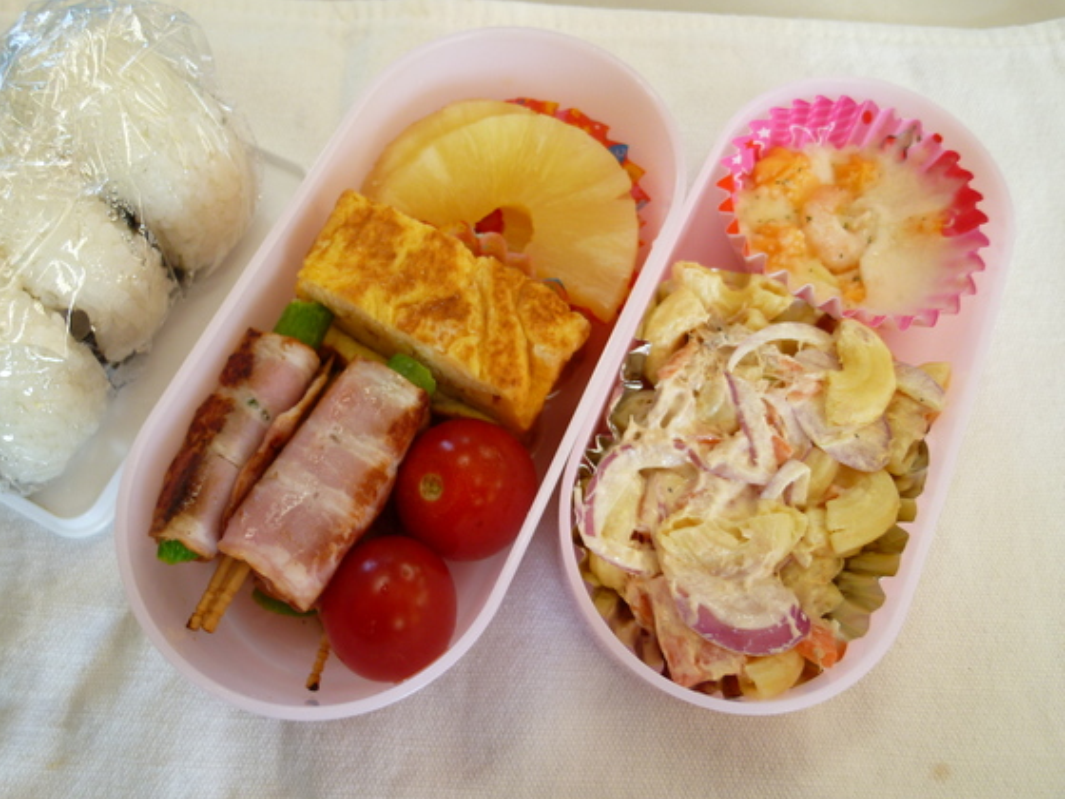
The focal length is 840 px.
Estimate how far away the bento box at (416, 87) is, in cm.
20.9
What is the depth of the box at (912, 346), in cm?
20.8
